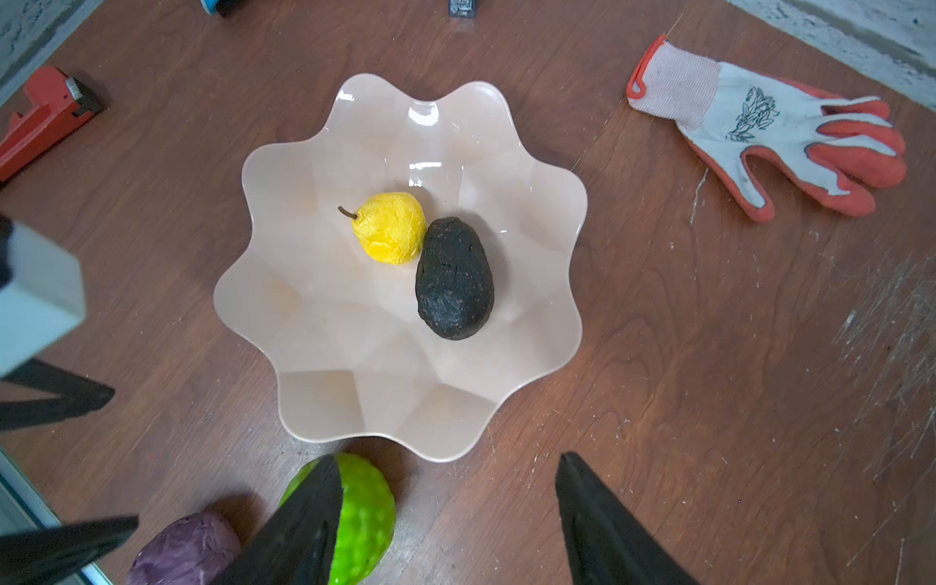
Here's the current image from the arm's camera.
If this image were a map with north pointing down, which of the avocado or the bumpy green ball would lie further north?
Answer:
The bumpy green ball.
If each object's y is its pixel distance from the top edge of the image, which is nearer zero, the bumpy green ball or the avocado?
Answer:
The avocado.
